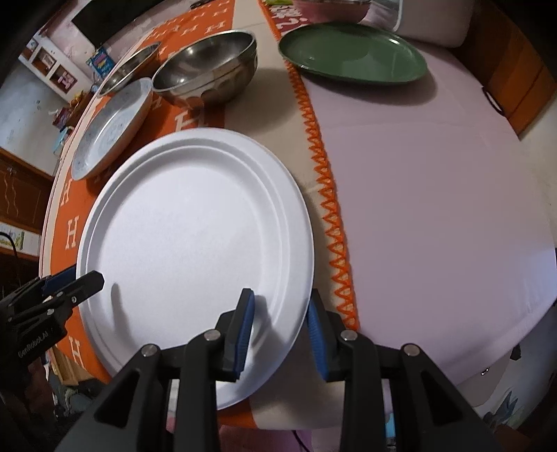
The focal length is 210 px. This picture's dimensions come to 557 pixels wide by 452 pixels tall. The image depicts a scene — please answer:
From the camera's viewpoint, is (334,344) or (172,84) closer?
(334,344)

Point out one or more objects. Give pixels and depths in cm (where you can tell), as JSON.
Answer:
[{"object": "pink table cover", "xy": [434, 208], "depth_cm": 12.4}, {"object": "green plate", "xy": [352, 52]}, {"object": "white paper plate", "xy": [195, 236], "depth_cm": 14.4}]

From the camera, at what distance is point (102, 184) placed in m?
0.20

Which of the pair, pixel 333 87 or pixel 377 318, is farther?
pixel 333 87

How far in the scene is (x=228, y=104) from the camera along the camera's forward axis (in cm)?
17.8

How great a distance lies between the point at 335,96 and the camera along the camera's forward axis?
6.27 inches

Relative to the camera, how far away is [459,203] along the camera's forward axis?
120 millimetres

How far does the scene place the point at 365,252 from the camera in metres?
0.13

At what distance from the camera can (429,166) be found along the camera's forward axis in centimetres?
13.1

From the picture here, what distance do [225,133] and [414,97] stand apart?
0.19 m

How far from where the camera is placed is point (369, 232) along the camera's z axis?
130 mm

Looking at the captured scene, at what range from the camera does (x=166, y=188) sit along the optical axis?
15.9cm

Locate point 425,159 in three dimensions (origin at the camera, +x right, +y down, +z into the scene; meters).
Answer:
(0.117, -0.064, 0.132)

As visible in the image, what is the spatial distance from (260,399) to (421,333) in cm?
11.8

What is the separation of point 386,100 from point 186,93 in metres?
0.18

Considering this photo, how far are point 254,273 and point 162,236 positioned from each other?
0.08 metres

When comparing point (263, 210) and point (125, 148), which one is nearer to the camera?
point (263, 210)

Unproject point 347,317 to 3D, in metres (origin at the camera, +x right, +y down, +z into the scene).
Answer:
(0.042, 0.048, 0.120)
